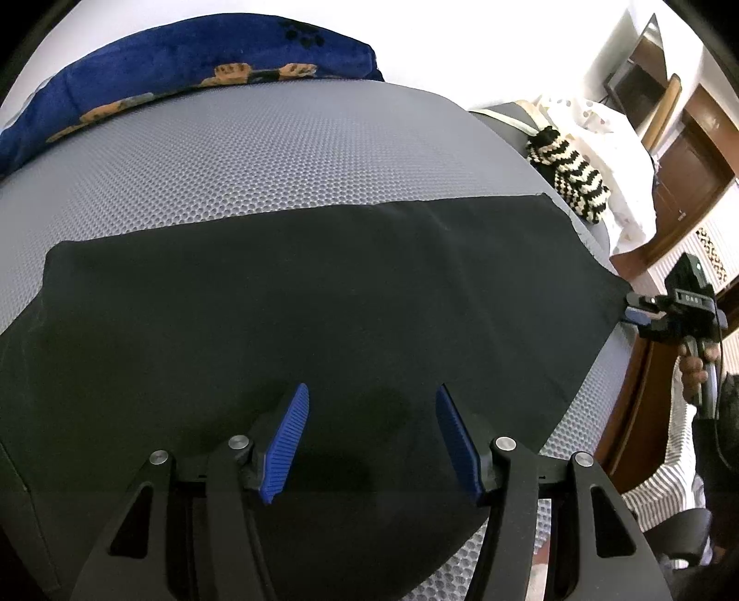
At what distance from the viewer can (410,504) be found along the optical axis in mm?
106

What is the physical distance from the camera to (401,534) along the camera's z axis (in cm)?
9.8

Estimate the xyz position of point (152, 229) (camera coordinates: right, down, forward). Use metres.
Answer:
(-0.135, -0.051, 0.132)

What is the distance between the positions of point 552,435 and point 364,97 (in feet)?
1.446

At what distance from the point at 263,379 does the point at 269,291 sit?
4.4cm

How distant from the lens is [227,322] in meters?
0.121

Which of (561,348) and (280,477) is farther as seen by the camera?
(561,348)

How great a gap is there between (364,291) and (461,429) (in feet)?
0.295

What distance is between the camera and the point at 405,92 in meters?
0.394

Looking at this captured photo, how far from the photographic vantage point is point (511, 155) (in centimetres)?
38.7

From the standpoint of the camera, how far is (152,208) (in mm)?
144

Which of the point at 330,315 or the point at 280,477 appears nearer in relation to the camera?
the point at 280,477

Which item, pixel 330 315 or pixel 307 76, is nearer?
pixel 330 315

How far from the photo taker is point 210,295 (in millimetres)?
124

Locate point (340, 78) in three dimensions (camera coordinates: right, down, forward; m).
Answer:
(-0.049, -0.374, 0.338)

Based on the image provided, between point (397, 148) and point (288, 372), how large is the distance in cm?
25.1

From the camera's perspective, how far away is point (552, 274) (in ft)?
0.743
